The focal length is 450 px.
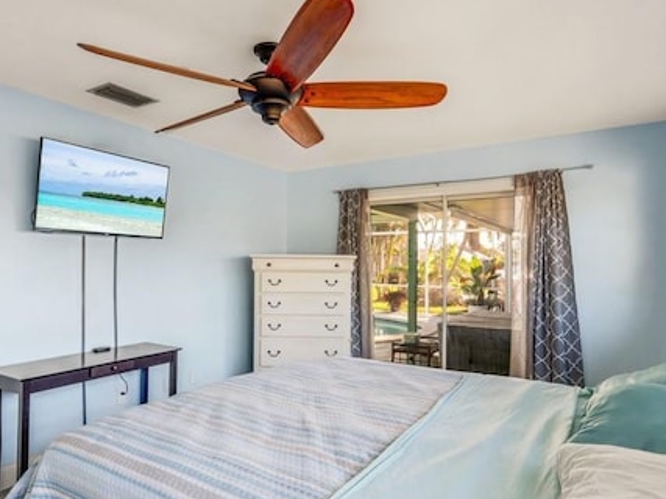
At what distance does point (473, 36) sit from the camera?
7.42ft

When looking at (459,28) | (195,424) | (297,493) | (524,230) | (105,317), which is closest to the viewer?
(297,493)

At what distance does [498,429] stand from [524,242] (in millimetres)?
2572

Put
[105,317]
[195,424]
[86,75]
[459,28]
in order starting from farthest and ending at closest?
1. [105,317]
2. [86,75]
3. [459,28]
4. [195,424]

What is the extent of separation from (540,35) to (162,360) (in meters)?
3.02

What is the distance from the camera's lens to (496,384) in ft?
7.65

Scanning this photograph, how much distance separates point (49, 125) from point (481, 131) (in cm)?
319

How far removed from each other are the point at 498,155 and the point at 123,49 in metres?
3.12

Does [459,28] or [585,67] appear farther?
[585,67]

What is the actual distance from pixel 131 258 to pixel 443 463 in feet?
9.52

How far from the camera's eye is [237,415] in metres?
1.81

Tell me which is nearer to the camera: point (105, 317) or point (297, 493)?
point (297, 493)

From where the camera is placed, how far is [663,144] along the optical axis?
356 cm

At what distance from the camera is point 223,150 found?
4306mm

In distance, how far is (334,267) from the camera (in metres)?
4.32

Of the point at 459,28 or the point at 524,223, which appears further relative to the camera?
the point at 524,223

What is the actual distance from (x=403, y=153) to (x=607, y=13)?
2.47m

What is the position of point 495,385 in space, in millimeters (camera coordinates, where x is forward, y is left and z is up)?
(2304, -820, -700)

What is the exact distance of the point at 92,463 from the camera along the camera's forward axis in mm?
1382

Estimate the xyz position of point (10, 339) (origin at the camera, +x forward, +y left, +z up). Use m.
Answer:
(2.69, 2.01, -0.56)

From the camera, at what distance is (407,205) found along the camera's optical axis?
4.66 meters

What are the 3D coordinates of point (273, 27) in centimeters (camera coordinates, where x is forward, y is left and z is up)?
(212, 28, 101)

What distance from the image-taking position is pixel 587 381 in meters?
3.72
